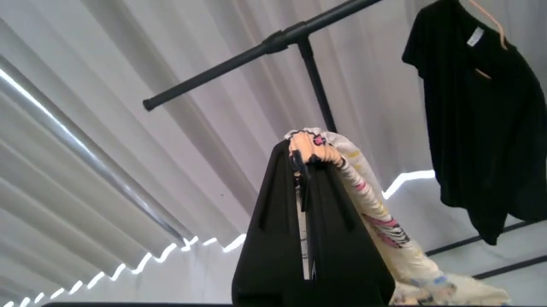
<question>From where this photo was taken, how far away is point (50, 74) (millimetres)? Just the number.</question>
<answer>1012</answer>
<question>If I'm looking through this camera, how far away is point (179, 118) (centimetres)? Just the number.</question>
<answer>115.8</answer>
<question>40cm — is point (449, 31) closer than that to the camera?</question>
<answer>No</answer>
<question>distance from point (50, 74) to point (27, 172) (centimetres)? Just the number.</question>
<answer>59.6</answer>
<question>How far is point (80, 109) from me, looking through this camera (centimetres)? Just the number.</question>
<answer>110.4</answer>
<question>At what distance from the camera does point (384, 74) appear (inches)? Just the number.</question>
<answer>43.4</answer>
